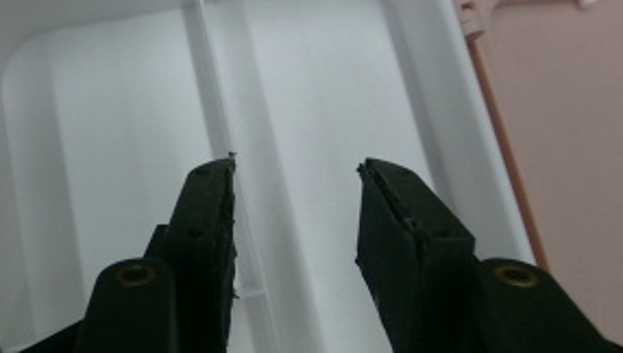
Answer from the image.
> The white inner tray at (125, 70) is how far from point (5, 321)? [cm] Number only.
8.9
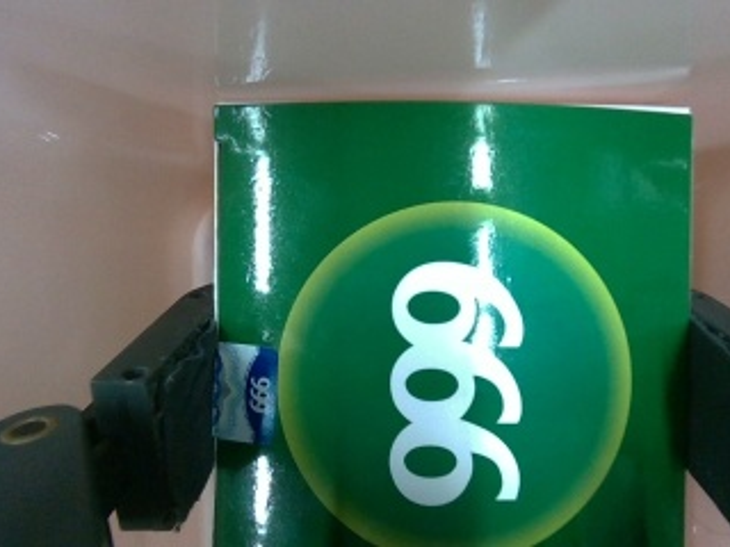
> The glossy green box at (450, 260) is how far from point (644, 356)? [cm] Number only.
3.4
